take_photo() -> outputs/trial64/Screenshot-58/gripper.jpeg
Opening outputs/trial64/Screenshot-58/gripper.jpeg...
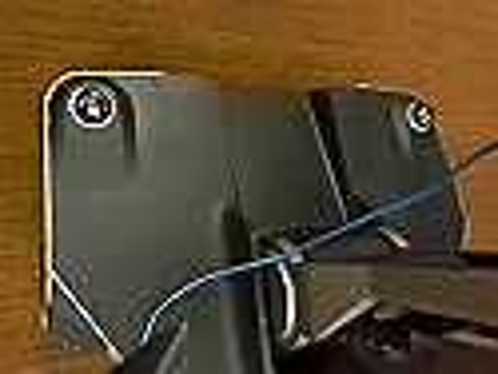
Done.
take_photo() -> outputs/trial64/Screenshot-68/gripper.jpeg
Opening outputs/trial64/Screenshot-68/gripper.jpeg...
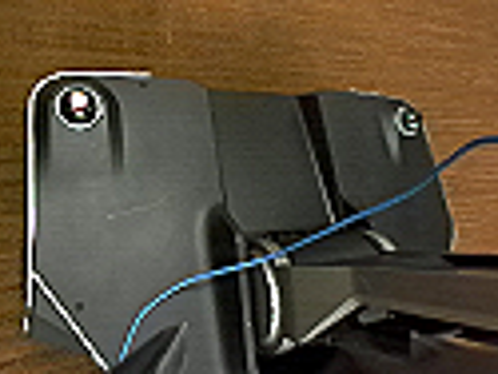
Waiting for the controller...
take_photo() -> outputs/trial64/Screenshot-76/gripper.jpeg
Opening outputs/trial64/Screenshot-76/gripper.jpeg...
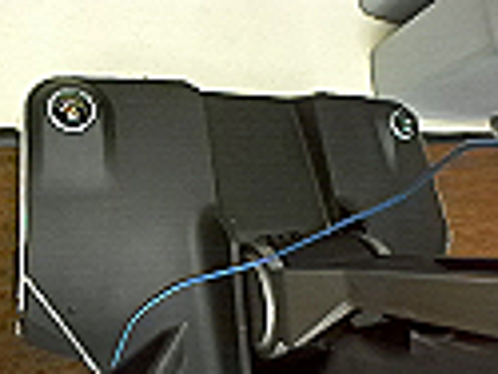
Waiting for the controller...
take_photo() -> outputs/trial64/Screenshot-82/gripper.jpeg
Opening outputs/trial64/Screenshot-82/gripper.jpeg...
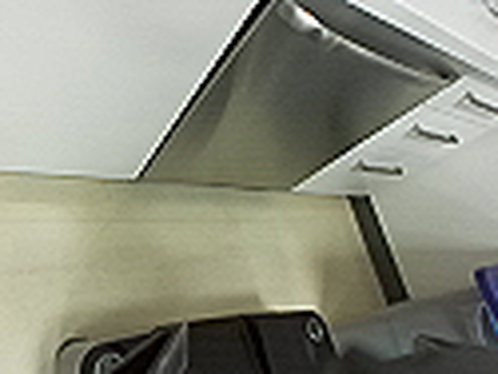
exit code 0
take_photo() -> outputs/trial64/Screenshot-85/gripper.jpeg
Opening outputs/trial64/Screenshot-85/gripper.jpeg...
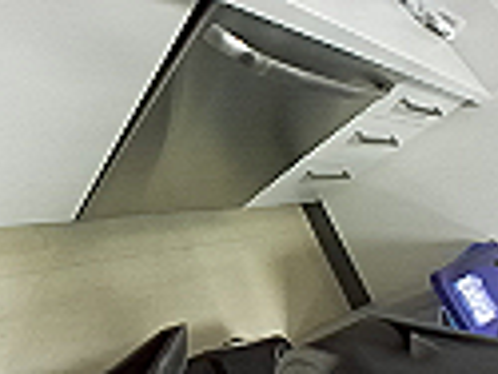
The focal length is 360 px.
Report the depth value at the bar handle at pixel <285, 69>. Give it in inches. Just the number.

25.2

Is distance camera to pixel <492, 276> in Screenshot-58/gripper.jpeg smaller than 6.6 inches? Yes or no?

no

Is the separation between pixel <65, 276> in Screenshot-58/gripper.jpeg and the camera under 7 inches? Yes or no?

no

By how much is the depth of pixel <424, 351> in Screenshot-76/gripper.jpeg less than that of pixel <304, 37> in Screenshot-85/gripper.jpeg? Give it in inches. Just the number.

15.6

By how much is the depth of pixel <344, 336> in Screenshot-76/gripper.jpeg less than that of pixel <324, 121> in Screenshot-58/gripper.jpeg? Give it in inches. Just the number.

10.8

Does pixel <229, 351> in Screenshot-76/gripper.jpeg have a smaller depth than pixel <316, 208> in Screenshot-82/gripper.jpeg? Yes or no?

yes

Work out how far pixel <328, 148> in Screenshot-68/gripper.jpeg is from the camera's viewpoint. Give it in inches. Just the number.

22.6

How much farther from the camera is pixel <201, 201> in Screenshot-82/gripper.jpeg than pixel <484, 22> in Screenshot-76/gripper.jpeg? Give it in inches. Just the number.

25.2

